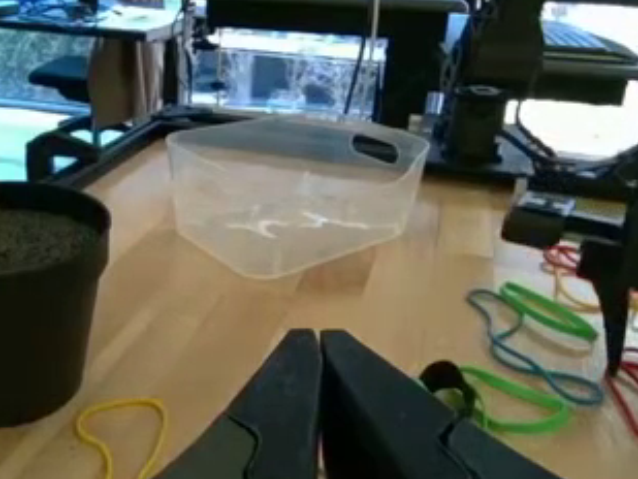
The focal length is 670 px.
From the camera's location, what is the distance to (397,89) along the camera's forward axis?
1101 millimetres

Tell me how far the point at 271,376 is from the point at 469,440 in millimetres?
26

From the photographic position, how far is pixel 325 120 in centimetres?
66.8

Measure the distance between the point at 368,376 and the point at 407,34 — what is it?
1.041 metres

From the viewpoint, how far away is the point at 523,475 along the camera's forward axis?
0.064m

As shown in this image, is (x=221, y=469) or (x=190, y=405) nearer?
(x=221, y=469)

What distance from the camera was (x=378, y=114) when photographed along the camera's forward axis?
1.121 metres

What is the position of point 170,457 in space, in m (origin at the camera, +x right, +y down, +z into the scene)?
(-0.074, 0.108, 0.323)

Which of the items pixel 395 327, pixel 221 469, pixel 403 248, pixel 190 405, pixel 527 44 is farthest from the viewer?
pixel 527 44

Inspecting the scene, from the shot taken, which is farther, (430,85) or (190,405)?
(430,85)

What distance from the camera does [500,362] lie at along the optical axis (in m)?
0.433

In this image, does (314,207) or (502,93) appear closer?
(314,207)

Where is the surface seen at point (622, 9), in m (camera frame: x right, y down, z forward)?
(1.139, -0.874, 2.691)

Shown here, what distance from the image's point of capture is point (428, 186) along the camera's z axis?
0.720m

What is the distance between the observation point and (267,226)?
1.650 feet

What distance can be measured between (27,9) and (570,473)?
8.231 feet

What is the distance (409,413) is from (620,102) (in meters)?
1.169

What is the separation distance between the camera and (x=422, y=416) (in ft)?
0.249

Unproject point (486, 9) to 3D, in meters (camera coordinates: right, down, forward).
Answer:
(0.158, -0.221, 0.666)

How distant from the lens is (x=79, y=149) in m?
0.651

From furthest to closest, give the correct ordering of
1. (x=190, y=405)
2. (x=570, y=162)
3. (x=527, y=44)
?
(x=570, y=162) > (x=527, y=44) > (x=190, y=405)

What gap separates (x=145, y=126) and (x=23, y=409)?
1.626ft

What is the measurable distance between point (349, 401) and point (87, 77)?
10.232ft
